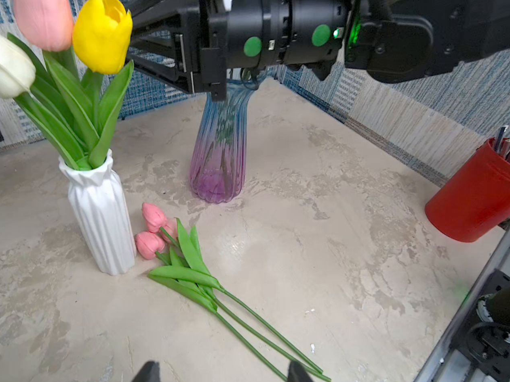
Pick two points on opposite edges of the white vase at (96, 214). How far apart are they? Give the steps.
Actual size ≈ 5.8 cm
Edges: (77, 220), (126, 206)
Apparent size = √((126 − 77)² + (220 − 206)²) = 51 px
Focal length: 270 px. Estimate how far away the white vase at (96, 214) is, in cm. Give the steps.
Depth = focal length × actual size ÷ apparent size = 270 × 5.8 ÷ 51 = 30.7 cm
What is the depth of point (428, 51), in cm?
20.7
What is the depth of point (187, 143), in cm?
61.3
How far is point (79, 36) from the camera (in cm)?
16.8
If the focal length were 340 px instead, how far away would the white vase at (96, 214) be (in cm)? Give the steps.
Depth = focal length × actual size ÷ apparent size = 340 × 5.8 ÷ 51 = 38.7 cm
